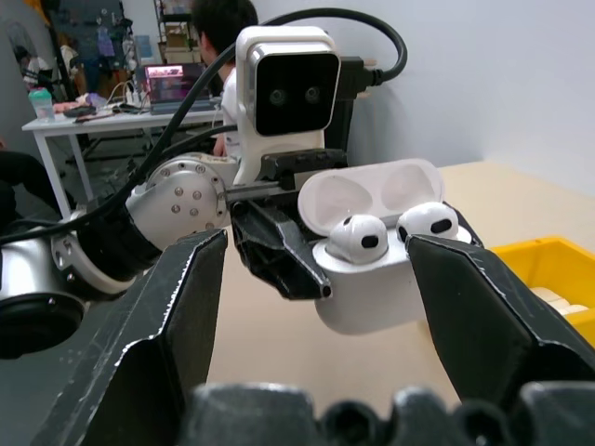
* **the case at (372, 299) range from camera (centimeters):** 12.0
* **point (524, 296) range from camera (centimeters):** 6.5
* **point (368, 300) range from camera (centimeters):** 12.0
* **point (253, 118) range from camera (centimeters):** 17.3
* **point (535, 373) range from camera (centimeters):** 6.0
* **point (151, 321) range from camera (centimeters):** 5.9
